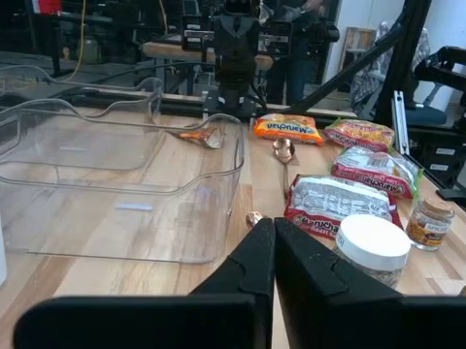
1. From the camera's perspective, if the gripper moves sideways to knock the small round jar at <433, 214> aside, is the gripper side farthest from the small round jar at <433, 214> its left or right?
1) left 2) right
1
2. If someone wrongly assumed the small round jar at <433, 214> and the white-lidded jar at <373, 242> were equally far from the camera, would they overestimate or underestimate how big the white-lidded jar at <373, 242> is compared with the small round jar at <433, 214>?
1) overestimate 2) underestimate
1
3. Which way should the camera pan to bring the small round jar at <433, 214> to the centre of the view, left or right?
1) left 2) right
2
